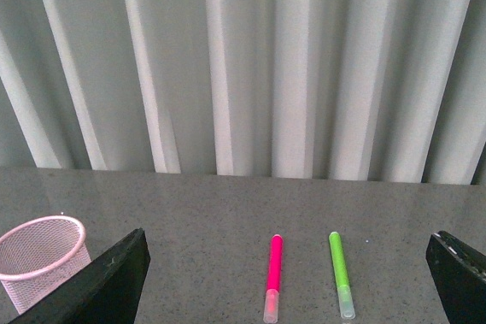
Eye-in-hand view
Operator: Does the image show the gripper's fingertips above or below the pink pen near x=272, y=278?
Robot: The gripper's fingertips appear above the pink pen near x=272, y=278 in the image.
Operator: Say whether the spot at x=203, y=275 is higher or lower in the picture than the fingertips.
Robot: In the picture, the spot at x=203, y=275 appears lower than the fingertips.
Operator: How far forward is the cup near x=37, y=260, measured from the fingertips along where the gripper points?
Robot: 19.6 centimetres or so.
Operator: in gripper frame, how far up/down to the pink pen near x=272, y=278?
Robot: For the arm to point straight at the pink pen near x=272, y=278, its up/down shift in the gripper's own frame is 26.1 centimetres down.
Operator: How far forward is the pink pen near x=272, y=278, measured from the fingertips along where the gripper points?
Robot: 21.6 centimetres or so.
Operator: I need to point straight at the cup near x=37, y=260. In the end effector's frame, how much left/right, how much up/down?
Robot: The alignment correction needed for the cup near x=37, y=260 in the gripper's frame is 25.1 centimetres to the left and 21.2 centimetres down.
